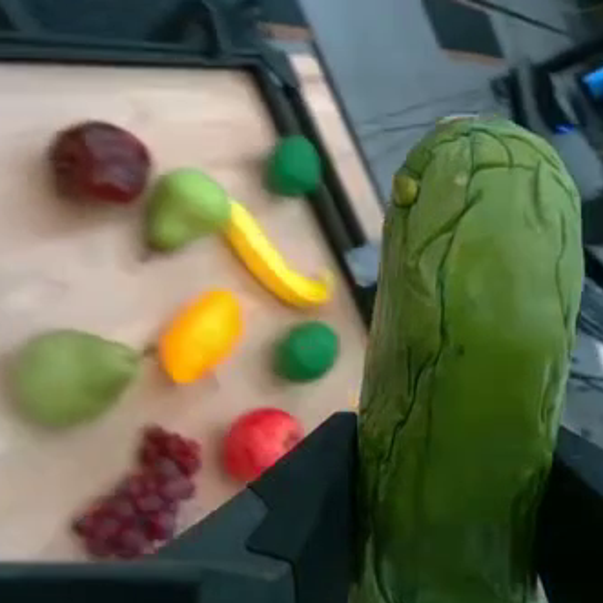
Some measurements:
Operator: Relative to the green pear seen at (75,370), does the cucumber belong to the background or the foreground of the shot?
Robot: the foreground
Operator: In pixel coordinates, is x of the cucumber minus x of the green pear negative or positive?
Robot: positive
Operator: Sweeping the cucumber closer to the green pear: fingers go on which side of the cucumber, right or left, in the camera view?
Robot: right
